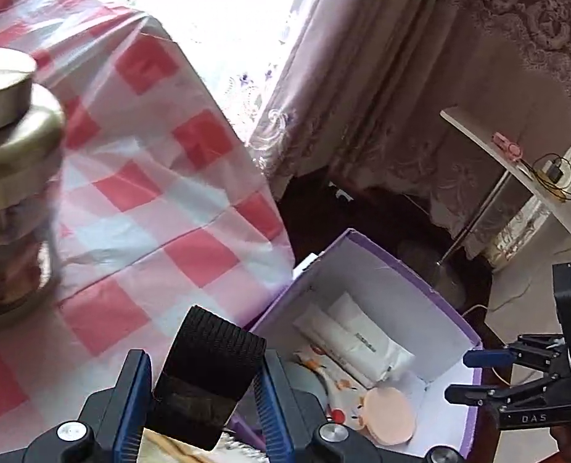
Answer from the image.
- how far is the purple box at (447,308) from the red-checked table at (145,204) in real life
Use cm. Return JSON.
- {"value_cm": 39.2}
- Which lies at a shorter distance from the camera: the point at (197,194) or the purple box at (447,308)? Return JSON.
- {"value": "point at (197,194)"}
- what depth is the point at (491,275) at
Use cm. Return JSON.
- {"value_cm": 182.7}
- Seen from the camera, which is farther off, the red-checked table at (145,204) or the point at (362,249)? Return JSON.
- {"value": "point at (362,249)"}
